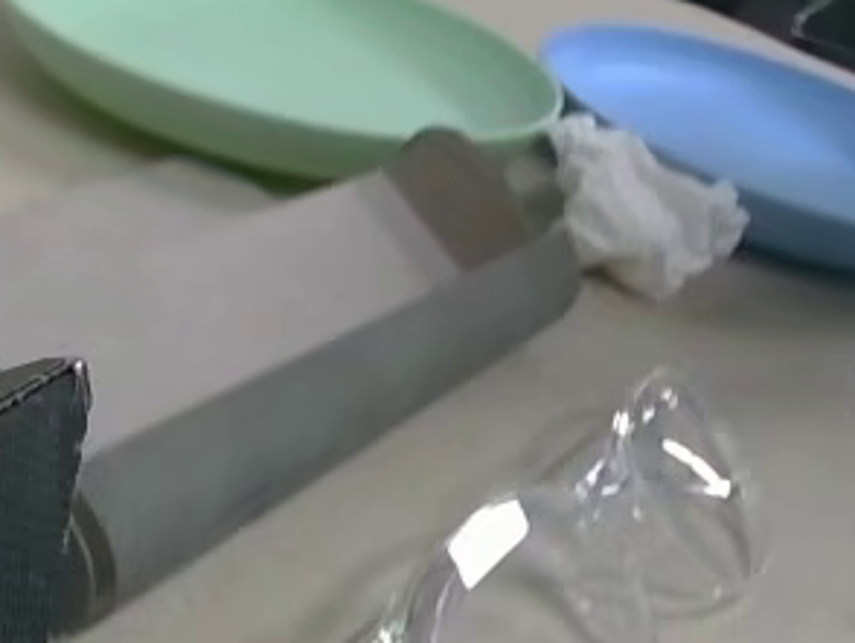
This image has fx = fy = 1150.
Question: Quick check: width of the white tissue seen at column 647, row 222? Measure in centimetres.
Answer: 3.4 cm.

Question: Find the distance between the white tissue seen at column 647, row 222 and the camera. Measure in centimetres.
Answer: 30.6 cm.

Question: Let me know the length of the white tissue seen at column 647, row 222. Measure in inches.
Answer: 2.0 in.

